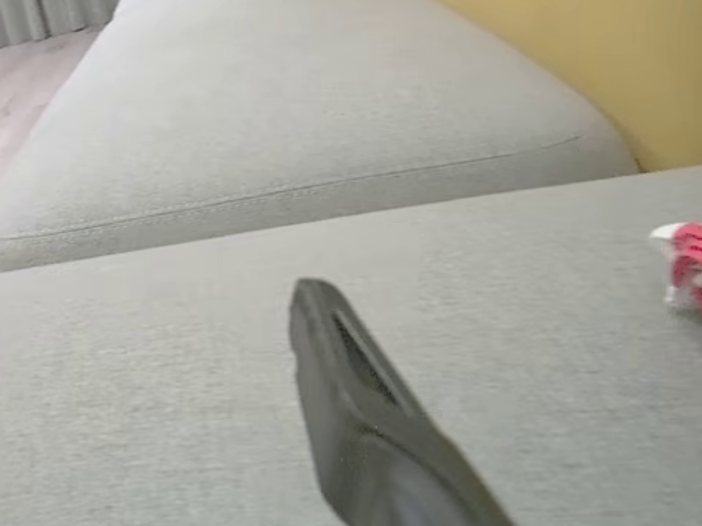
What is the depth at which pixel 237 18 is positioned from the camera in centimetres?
104.4

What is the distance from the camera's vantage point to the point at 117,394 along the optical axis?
293 millimetres

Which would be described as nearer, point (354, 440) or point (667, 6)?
point (354, 440)

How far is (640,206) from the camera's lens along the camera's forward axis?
0.42m

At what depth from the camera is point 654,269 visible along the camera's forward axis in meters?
0.36

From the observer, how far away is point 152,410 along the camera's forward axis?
0.28 meters

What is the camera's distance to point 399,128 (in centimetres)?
63.6

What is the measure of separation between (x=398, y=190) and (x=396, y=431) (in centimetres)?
53.0

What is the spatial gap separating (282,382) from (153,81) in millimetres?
602

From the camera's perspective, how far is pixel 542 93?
0.68m

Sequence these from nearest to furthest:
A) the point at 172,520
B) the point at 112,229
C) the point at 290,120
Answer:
the point at 172,520 < the point at 112,229 < the point at 290,120

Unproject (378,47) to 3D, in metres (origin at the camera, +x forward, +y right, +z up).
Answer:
(0.809, 0.026, 0.222)

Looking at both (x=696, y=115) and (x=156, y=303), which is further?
(x=696, y=115)

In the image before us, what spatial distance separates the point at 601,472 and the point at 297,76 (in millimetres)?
561

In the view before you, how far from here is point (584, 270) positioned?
1.174ft

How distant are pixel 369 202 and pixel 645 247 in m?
0.26

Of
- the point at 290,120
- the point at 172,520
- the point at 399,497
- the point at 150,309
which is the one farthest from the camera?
the point at 290,120

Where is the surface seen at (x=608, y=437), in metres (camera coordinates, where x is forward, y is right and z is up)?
(0.264, 0.077, -0.054)

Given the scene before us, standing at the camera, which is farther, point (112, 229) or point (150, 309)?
point (112, 229)

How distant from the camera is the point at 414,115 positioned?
2.135ft

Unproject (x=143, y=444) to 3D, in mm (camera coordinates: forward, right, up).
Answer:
(267, -74, -67)

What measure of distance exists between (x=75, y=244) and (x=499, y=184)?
1.093 feet

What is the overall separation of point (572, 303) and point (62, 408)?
0.21 meters
